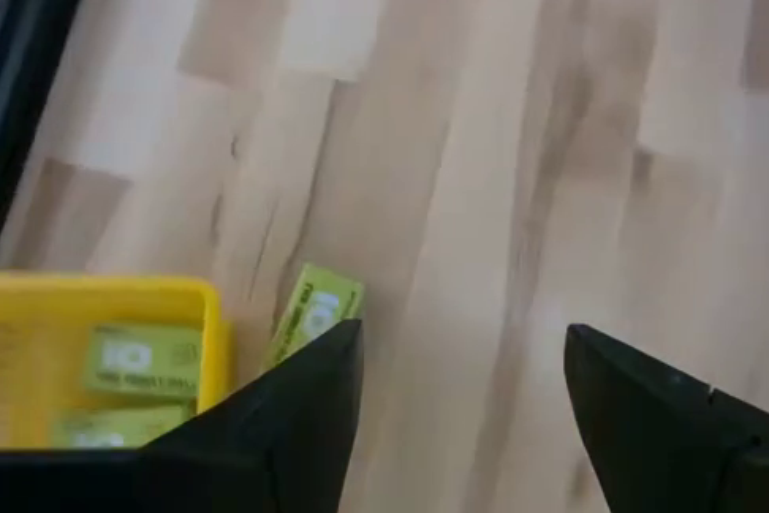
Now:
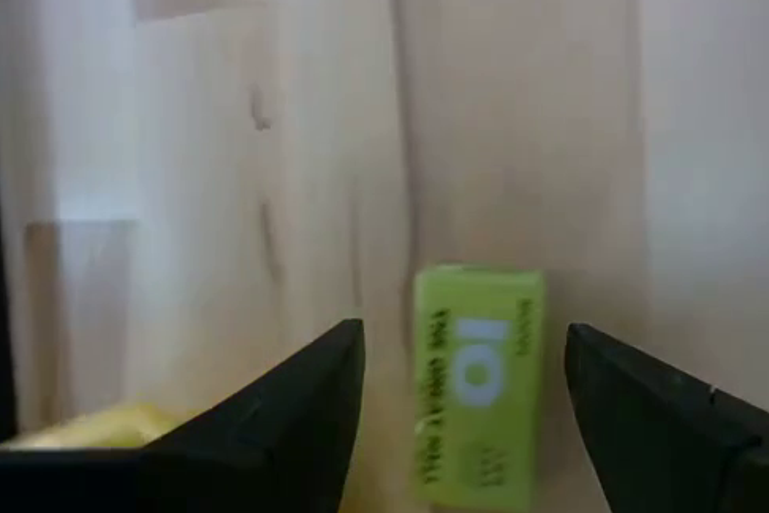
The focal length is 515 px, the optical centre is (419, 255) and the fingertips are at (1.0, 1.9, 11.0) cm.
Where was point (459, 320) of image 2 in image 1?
[318, 291]
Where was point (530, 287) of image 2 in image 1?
[358, 287]
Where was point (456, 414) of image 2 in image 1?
[295, 333]
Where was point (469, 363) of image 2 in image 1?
[315, 314]
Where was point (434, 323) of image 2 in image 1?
[305, 289]
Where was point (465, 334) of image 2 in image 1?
[319, 299]
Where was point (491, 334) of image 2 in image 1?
[332, 303]
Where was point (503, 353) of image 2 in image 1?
[334, 314]
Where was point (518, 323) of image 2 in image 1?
[347, 302]
